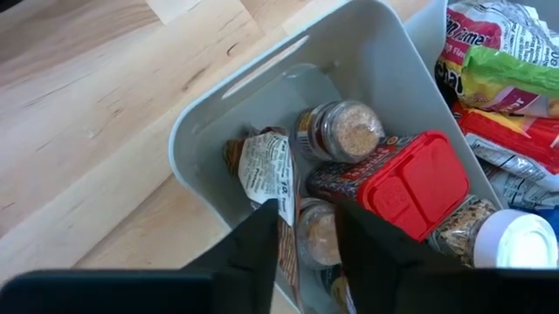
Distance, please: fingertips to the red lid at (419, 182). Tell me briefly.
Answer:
About 73 millimeters straight-line.
